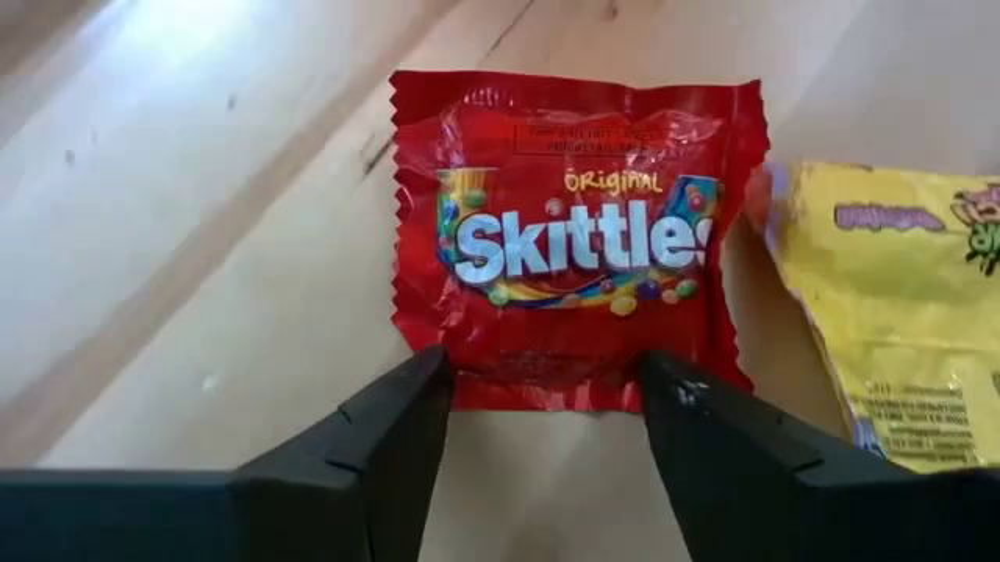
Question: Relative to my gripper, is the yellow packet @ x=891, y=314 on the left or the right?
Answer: Right.

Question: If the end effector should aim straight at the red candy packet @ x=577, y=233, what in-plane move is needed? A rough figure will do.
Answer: Right: 0.00 m / up: 0.03 m.

